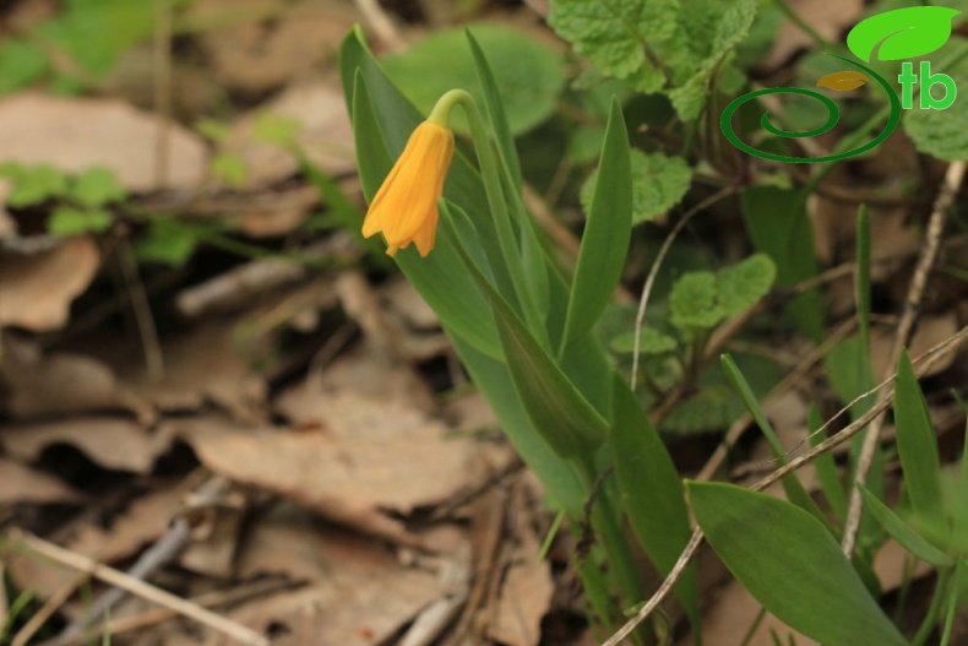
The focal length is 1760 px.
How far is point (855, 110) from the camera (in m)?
0.364
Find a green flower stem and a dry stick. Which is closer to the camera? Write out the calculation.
Green flower stem: at (494, 200), depth: about 26.4 cm
Dry stick: at (658, 264), depth: about 30.3 cm
Depths: 26.4 < 30.3
Closer to the camera: green flower stem
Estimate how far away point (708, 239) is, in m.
0.399
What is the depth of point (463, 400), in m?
0.404
